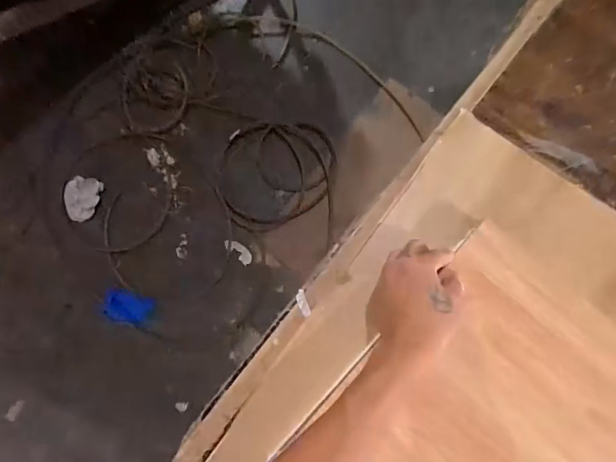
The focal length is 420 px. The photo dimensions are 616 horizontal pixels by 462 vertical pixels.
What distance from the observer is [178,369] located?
1.313 m

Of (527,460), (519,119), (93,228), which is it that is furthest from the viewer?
(93,228)

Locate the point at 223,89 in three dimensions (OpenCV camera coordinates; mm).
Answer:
(-285, -472, 1396)

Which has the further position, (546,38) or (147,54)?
(147,54)

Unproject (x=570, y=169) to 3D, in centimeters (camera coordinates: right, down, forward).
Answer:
(30.1, -7.1, 49.7)

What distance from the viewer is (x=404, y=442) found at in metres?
0.421

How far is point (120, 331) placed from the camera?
4.338ft

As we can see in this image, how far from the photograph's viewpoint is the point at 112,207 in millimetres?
1309

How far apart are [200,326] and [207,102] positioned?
2.387ft

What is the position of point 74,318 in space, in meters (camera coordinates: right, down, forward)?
(-0.739, 0.278, 1.305)

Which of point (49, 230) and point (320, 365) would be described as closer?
point (320, 365)

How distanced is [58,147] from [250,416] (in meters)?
1.298

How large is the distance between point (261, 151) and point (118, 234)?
1.719 ft

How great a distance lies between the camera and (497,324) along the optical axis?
438 millimetres

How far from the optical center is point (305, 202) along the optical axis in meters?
1.353

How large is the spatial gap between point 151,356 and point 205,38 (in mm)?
1055

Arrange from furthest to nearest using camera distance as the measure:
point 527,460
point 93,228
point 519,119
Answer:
1. point 93,228
2. point 519,119
3. point 527,460

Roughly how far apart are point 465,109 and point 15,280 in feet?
4.730

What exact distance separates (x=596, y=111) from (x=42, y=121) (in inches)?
58.28

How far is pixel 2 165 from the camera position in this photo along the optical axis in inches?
52.17

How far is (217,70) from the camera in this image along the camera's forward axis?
1398mm

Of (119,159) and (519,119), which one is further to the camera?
(119,159)

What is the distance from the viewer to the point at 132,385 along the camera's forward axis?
1.296 meters
